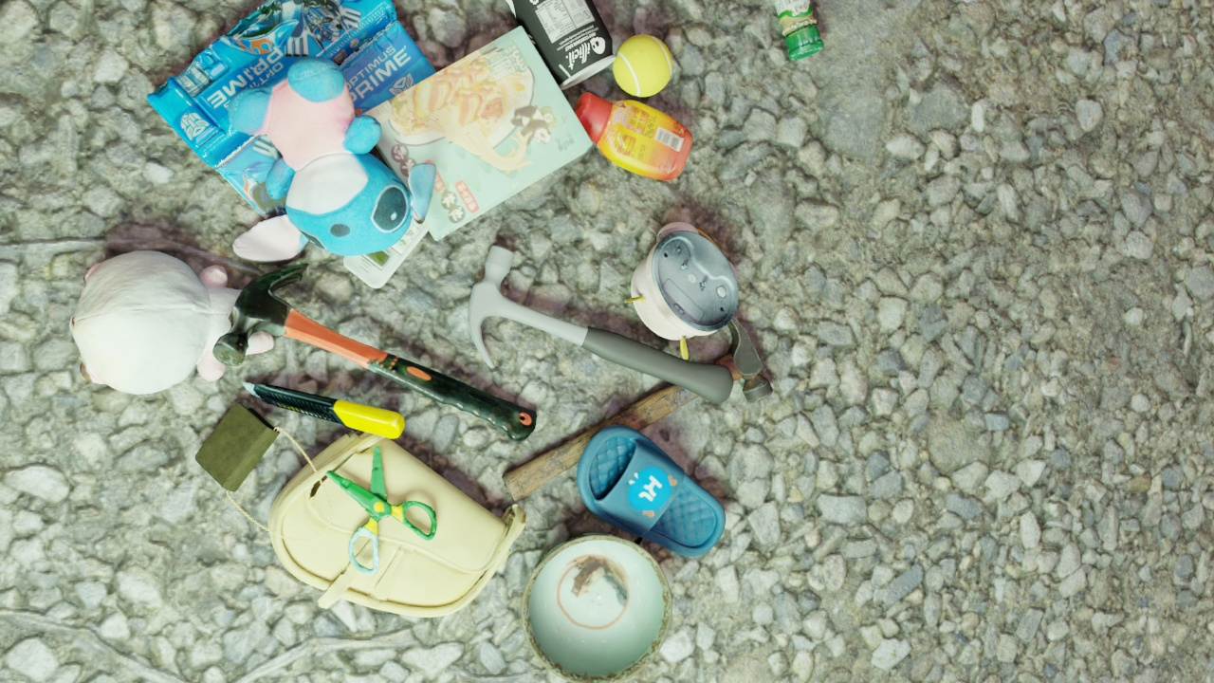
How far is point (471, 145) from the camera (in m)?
0.881
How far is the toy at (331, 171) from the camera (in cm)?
83.3
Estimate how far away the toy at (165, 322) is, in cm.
83.9
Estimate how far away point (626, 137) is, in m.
0.942
